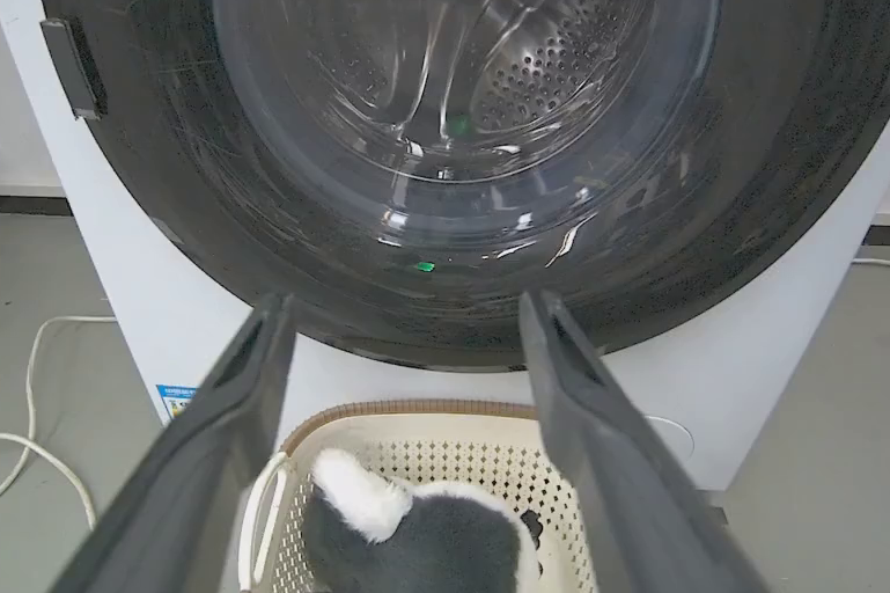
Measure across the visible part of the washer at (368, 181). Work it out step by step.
Actual size ≈ 59.7 cm
Endpoints: (63, 181), (887, 181)
Apparent size = 887 - 63 = 824 px
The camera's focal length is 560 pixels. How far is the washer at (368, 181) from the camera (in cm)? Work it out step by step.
Depth = focal length * actual size / apparent size = 560 * 59.7 / 824 = 40.6 cm
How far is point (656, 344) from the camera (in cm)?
47.2
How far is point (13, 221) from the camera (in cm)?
116.2
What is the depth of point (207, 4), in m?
0.36
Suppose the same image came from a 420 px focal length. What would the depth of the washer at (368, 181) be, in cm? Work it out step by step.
Depth = focal length * actual size / apparent size = 420 * 59.7 / 824 = 30.4 cm
